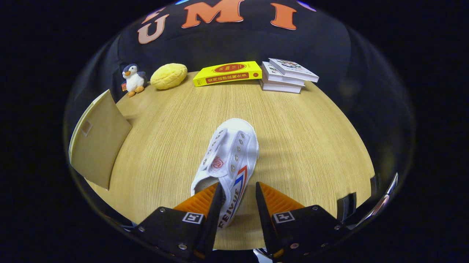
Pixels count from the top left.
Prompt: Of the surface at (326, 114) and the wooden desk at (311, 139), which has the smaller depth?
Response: wooden desk at (311, 139)

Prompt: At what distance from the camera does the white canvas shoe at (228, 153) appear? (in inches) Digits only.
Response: 5.9

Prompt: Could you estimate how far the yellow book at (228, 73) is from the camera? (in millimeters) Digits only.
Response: 373

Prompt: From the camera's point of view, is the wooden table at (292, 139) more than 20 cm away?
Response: yes

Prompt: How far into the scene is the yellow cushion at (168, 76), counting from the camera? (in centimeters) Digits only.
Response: 35.8

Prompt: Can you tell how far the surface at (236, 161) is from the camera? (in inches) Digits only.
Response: 6.0

